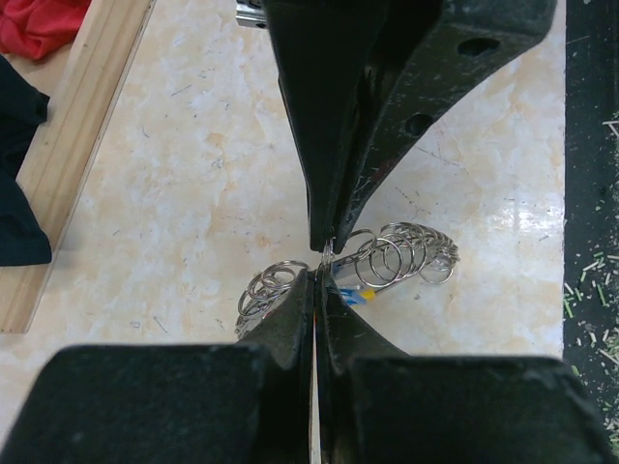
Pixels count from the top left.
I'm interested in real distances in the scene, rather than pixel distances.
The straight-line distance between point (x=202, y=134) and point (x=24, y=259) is 7.1in.
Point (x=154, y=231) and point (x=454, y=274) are 9.9in apart.
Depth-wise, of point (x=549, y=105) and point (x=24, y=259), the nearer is point (x=549, y=105).
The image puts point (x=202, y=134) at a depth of 13.8in.
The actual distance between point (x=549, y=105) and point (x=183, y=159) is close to 11.8in.
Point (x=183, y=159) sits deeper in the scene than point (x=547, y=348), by 5.0in.
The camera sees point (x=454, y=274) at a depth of 9.8in.
